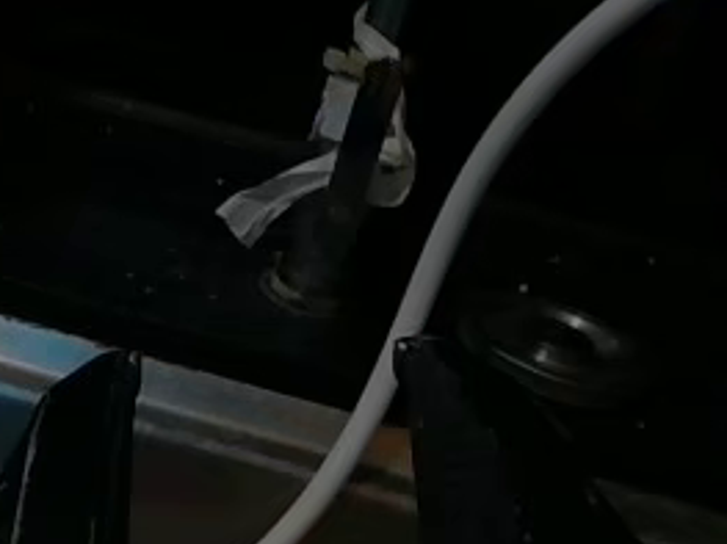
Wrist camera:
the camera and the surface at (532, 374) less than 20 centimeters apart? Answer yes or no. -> no
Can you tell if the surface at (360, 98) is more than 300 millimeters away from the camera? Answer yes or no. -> yes
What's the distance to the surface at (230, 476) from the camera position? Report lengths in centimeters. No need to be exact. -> 42 centimeters
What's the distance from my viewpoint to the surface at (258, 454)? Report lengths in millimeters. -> 421 millimeters
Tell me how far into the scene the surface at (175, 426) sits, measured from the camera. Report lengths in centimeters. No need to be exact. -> 42 centimeters
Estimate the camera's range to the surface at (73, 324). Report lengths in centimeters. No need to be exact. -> 42 centimeters
